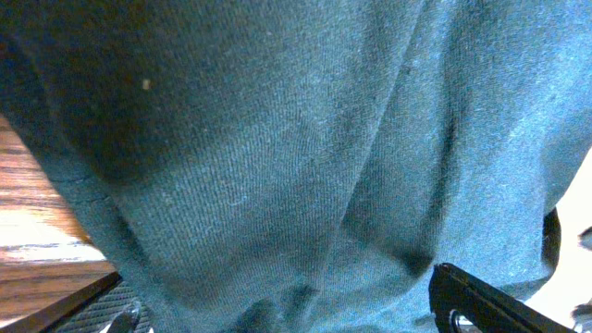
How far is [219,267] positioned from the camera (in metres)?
0.089

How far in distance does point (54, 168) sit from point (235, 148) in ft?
0.141

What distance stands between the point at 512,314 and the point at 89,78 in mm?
102

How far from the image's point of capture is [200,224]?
80mm

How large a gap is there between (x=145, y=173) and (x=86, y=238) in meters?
0.032

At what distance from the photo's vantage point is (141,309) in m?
0.087

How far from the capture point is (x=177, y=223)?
0.253 feet

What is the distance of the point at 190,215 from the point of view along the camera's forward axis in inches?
3.05

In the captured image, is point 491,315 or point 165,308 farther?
point 165,308

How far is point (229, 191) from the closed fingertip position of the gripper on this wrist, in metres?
0.036

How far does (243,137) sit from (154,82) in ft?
0.075

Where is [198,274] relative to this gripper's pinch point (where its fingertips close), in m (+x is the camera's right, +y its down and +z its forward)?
(-0.028, -0.003, -0.008)

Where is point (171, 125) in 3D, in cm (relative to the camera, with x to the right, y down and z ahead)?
(-2.8, -1.0, 6.8)

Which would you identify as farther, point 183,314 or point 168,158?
point 183,314

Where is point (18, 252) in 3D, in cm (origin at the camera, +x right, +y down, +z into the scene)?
(-7.1, 2.2, 7.6)

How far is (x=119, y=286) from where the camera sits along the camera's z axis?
76 millimetres

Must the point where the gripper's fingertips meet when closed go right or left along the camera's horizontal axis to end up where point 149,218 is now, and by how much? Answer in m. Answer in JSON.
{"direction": "left", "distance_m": 0.036}

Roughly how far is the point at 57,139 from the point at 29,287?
43 millimetres

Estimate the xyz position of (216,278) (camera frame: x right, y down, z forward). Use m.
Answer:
(-0.024, 0.034, 0.091)

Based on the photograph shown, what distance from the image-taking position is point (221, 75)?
0.067m

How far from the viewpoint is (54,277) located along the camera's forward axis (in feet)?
0.269

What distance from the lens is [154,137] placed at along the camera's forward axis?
6.8 centimetres

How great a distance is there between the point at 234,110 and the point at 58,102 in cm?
3.7

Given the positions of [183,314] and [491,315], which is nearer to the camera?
[491,315]
